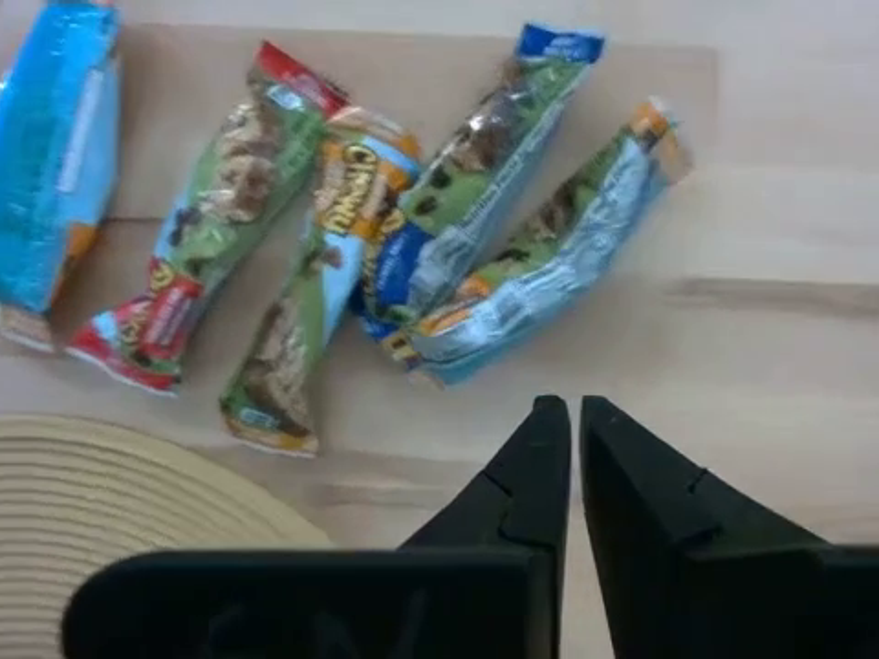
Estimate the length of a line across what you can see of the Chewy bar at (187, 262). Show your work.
Real size ~ 13.2 cm
Endpoints: (116, 377), (308, 70)
Size in pixels = sqrt((308 - 116)**2 + (377 - 70)**2) = 362 px
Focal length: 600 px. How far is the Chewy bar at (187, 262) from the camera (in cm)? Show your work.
Depth = focal length * real size / size in pixels = 600 * 13.2 / 362 = 21.9 cm
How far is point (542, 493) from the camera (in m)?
0.07
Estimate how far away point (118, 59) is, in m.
0.21
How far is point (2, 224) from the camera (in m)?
0.20
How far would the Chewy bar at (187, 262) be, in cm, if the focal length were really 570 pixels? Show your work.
Depth = focal length * real size / size in pixels = 570 * 13.2 / 362 = 20.8 cm
